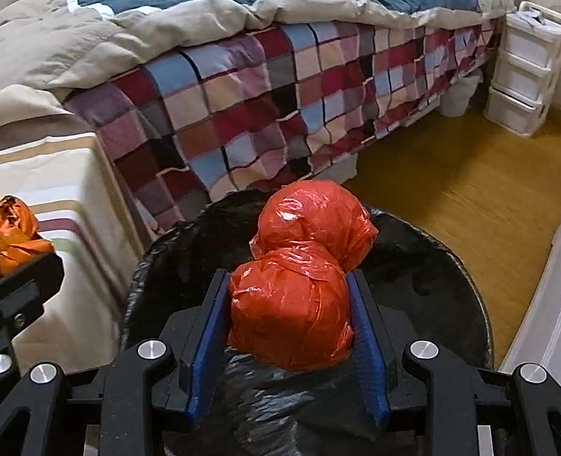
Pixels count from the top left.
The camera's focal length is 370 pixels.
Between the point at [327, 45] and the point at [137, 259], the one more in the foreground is the point at [137, 259].
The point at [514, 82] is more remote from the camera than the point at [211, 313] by 119.9 cm.
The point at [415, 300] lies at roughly 30.8 cm from the camera.
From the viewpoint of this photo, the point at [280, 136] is 69.7 cm away.
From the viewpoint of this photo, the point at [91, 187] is 28.1 cm away.
